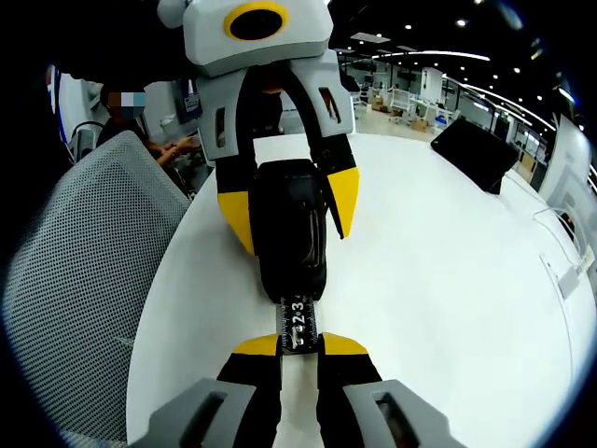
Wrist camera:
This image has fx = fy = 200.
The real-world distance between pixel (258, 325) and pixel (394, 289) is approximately 11.2 cm.
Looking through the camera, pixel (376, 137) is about 41.6 cm away.
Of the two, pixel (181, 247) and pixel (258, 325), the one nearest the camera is pixel (258, 325).
